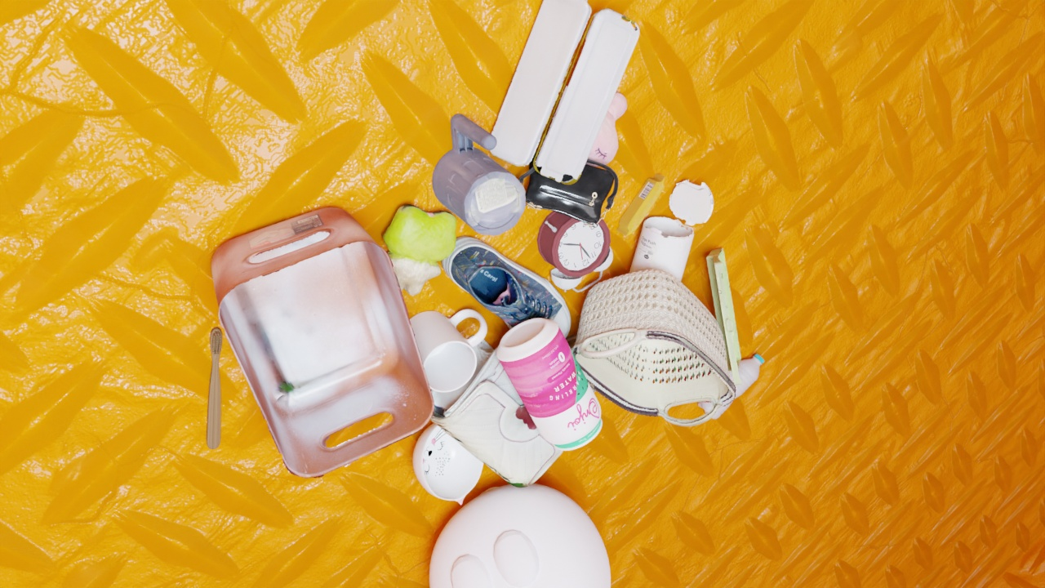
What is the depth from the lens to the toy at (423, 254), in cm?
93.3
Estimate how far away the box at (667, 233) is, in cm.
107.7
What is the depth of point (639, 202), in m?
1.058
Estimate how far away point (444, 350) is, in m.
0.943
